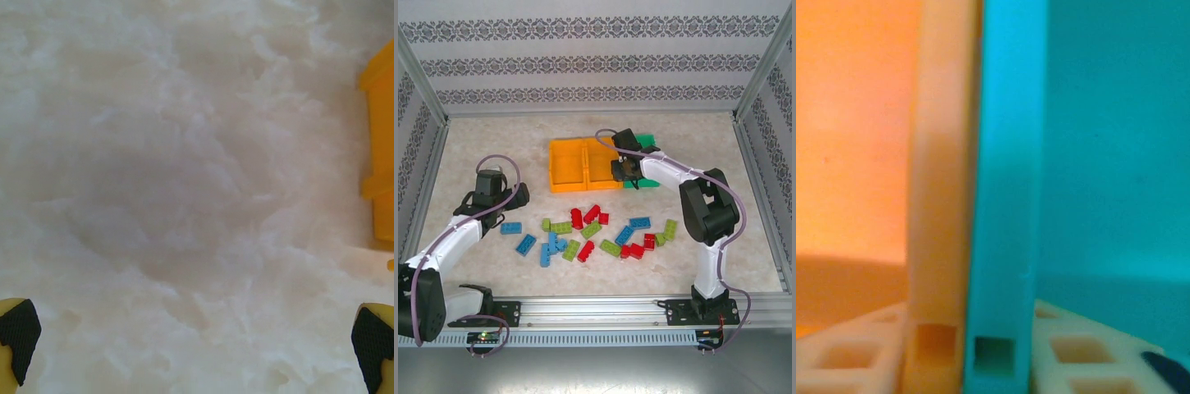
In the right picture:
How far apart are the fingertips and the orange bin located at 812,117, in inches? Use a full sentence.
The Euclidean distance from the gripper fingertips to the orange bin located at 812,117 is 4 inches.

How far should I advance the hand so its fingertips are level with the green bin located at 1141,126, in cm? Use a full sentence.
Ignoring sideways offset, the green bin located at 1141,126 is ahead of the fingertips along the approach axis by 6 centimeters.

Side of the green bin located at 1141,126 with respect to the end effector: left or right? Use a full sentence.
Compared with the jaws, the green bin located at 1141,126 is off to the right.

